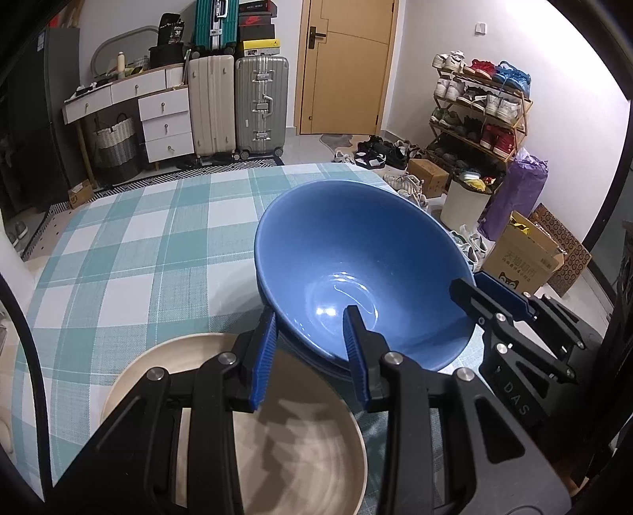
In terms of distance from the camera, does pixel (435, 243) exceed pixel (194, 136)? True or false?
False
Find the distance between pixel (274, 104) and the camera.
~1.650m
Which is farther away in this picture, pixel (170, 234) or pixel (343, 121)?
Pixel (343, 121)
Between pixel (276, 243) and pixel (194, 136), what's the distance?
~1.896m
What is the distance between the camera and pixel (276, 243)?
~0.200m
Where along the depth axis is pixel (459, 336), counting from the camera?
~0.152m
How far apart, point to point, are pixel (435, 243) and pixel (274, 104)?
~1.852m
